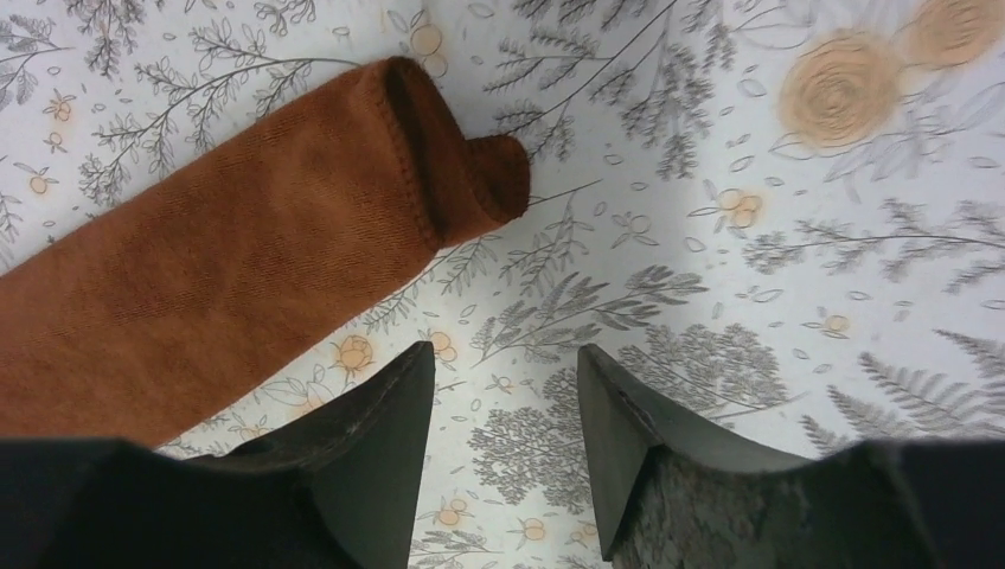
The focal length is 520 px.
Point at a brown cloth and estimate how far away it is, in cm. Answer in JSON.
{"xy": [190, 291], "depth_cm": 23.3}
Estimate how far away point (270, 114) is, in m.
0.21
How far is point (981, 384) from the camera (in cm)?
21.7
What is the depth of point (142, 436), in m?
0.28
